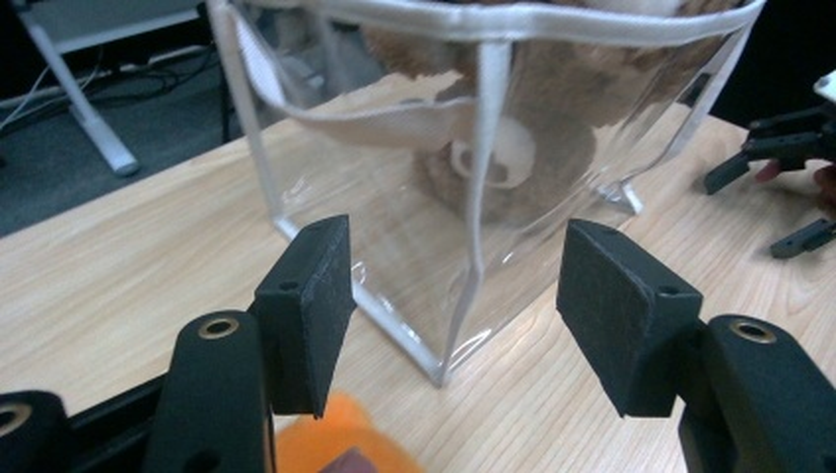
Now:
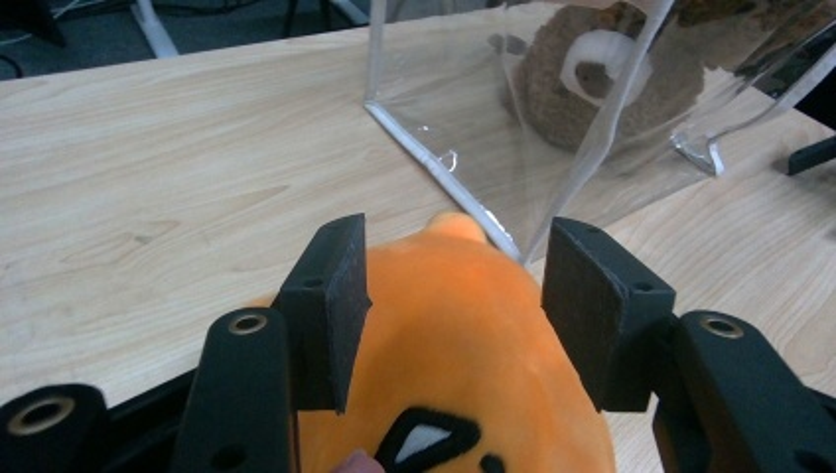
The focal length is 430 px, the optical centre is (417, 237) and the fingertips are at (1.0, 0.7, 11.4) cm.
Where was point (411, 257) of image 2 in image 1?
out of view
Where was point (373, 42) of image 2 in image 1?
[256, 153]
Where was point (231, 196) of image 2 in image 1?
[137, 366]
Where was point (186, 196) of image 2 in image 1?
[89, 378]
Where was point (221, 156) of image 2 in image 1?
[125, 321]
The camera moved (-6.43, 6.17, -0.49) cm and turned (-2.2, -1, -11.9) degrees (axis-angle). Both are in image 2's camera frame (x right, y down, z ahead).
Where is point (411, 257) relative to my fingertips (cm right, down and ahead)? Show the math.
Match in image 1: out of view, so can't triangulate
Depth ~ 15.3 cm
Right of the camera = (x - centre x) * depth / focal length = (411 - 417) * 15.3 / 430 = -0.2 cm
Down from the camera = (y - centre y) * depth / focal length = (257 - 237) * 15.3 / 430 = 0.7 cm
From the fingertips = (right, down, depth) - fingertips = (-0.2, 0.7, 15.3) - (1.0, 0.7, 11.4) = (-1.2, 0.0, 3.9) cm
Would the fingertips close on that exact spot? no
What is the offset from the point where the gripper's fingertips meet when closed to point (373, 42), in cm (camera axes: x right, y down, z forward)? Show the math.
Match in image 1: (256, 153)
Lens distortion: small
Without the rotation = (256, 153) rotated by (2.2, 1, 11.9) degrees = (285, 106)
Shift in x = 285 - 373 = -88 px
Pixels from centre = 285 - 417 = -132 px
Depth = (focal length * move right - pixels from centre * move ahead) / shift = (430 * (-6.43) - (-132) * (-0.49)) / (-88) = (-2764.9 - 64.68) / (-88) = -2829.58 / (-88) = 32.2 cm
Right of the camera = (x - centre x) * depth / focal length = (373 - 417) * 32.2 / 430 = -3.3 cm
Down from the camera = (y - centre y) * depth / focal length = (42 - 237) * 32.2 / 430 = -14.6 cm
From the fingertips = (right, down, depth) - fingertips = (-3.3, -14.6, 32.2) - (1.0, 0.7, 11.4) = (-4.3, -15.3, 20.8) cm
Would the fingertips close on that exact spot? no
